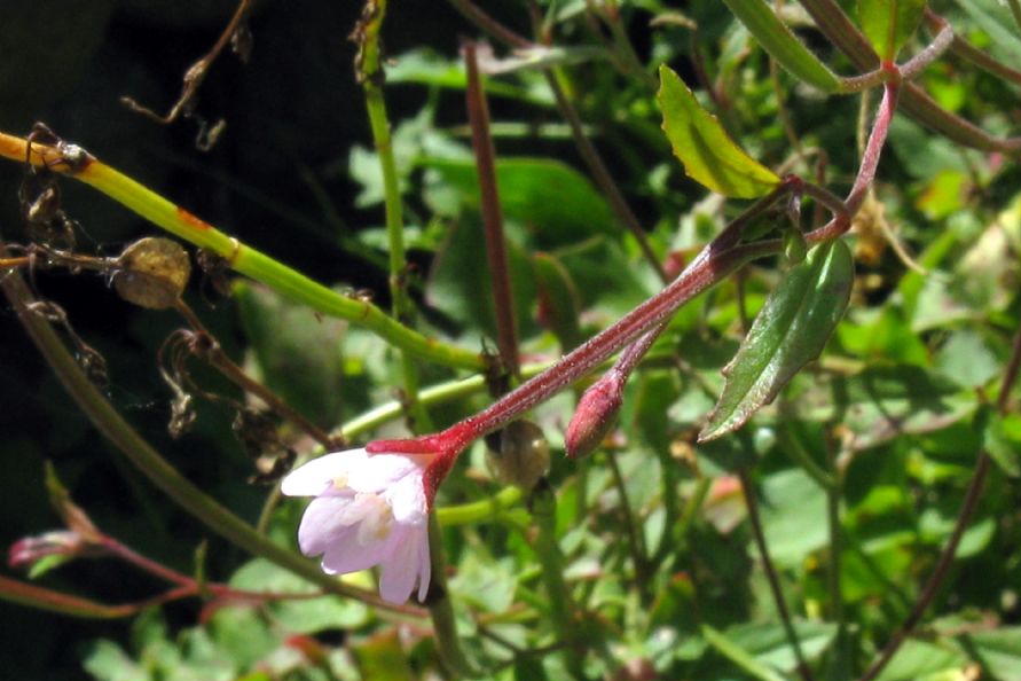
### What's the actual width across the pale pink flower at pixel column 369, row 517?
1.0 centimetres.

### I'm trying to tell which is farther from the camera, the lance-shaped leaf at pixel column 785, row 336 or the thin twig at pixel column 492, row 212.
The thin twig.

### Give me the direct distance from the thin twig at pixel column 492, row 212 to the lance-shaped leaf at pixel column 785, row 336.
4.8 centimetres.

### Can you tell how far the dry seed pod at pixel column 152, row 273 is from the camera?
13.3 centimetres.

